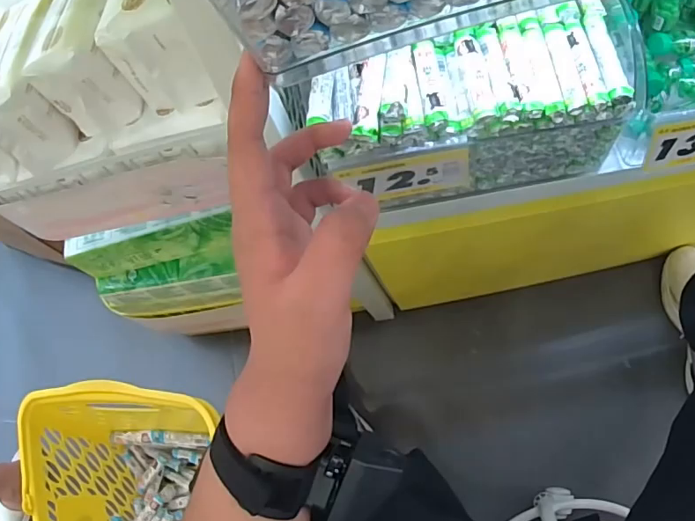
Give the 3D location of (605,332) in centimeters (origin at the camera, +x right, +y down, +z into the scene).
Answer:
(39.6, 12.0, 77.2)

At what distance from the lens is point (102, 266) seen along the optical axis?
0.637 m

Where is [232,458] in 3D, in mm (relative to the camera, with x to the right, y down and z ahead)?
(-64, 102, 265)

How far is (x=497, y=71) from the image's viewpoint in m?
0.359

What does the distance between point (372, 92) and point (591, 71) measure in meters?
0.161

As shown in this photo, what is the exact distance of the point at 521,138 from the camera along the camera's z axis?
0.378m

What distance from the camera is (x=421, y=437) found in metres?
0.794

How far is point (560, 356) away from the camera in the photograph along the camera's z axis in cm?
77.6

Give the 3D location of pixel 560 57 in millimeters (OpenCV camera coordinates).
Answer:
(152, -150, 354)

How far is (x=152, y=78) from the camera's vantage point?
343 millimetres

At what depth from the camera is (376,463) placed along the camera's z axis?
0.275 meters

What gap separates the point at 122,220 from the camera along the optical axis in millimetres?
497

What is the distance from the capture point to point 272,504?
254 millimetres
